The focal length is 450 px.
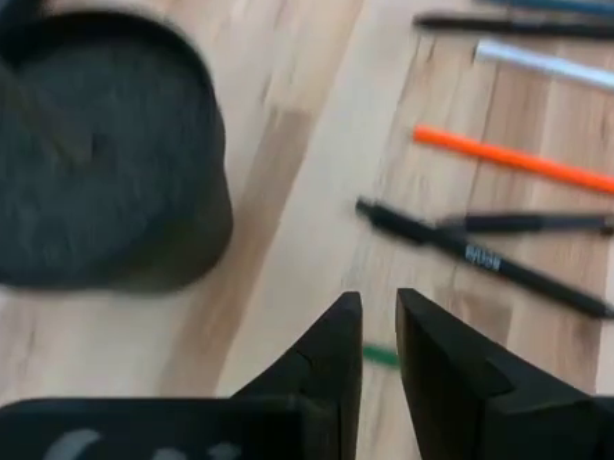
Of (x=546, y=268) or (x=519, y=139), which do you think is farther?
(x=519, y=139)

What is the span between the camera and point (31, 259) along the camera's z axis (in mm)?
168

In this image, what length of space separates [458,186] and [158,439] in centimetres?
24.1

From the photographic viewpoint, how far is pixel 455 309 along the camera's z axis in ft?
0.745

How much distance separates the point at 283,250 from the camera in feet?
0.818

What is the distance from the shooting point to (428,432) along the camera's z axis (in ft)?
0.258

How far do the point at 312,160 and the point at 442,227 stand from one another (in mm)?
86

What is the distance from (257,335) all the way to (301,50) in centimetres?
18.8

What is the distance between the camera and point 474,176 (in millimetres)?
253

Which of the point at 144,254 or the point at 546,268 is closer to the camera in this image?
the point at 144,254

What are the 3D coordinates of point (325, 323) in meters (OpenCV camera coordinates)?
(0.004, 0.018, 0.084)

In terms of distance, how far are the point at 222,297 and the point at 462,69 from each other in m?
0.204

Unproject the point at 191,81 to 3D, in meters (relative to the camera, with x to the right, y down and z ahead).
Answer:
(-0.047, -0.062, 0.189)

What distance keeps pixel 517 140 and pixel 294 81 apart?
0.471 ft

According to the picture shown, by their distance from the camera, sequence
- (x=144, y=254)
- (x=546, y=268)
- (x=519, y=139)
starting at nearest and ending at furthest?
(x=144, y=254) < (x=546, y=268) < (x=519, y=139)

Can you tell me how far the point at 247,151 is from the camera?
0.903 feet

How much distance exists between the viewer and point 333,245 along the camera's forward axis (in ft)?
0.811

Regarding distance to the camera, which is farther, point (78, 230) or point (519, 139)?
point (519, 139)

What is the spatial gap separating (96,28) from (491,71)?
0.224 meters

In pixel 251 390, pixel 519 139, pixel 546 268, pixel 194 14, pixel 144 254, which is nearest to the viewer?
pixel 251 390

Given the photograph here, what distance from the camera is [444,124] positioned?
268 mm

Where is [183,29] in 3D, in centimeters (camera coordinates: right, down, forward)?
(-8.6, -14.0, 31.8)

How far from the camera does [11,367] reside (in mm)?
241
